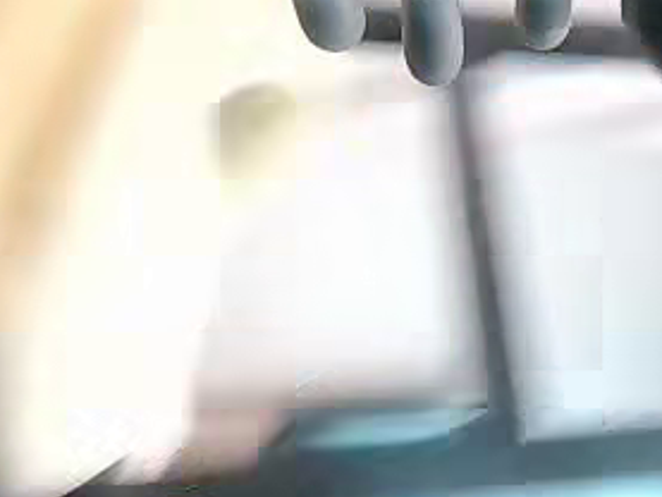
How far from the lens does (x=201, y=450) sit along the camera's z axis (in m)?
0.19

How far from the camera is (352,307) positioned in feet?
0.77

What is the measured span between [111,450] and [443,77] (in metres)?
0.11

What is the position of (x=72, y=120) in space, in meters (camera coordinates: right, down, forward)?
(-0.056, -0.029, 0.171)

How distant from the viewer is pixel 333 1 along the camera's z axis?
5.56 inches

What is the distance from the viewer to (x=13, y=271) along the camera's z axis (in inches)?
6.37

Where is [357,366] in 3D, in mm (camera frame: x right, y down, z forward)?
(9, 35, 224)

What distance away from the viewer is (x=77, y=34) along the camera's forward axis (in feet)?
0.57

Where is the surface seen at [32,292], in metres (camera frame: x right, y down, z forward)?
(-0.060, 0.008, 0.165)

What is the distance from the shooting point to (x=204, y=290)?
0.624ft

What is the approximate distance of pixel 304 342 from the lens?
22.4 cm

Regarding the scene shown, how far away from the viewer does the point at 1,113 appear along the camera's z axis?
154mm

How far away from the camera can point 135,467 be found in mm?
170
